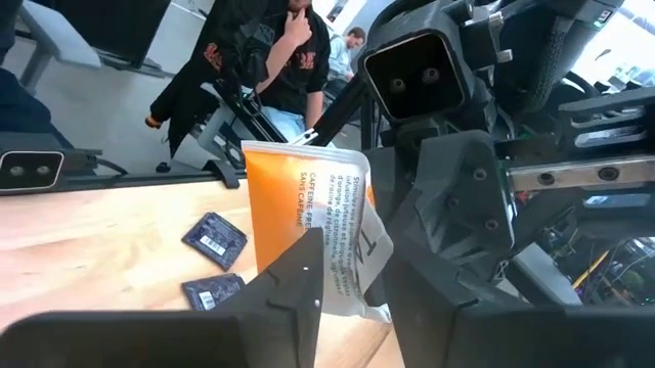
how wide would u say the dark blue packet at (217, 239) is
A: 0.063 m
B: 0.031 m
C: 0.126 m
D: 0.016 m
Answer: A
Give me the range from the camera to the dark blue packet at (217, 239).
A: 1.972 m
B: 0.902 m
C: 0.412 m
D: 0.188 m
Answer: C
